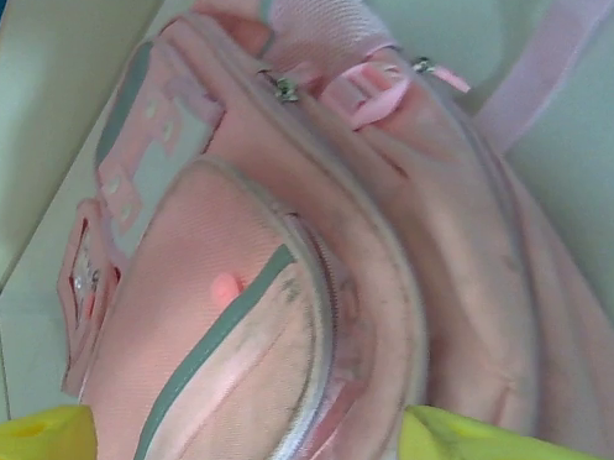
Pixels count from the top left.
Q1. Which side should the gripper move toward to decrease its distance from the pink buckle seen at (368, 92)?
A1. right

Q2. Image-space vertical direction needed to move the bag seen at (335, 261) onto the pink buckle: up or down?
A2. up

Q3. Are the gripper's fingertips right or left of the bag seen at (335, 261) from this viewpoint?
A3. left

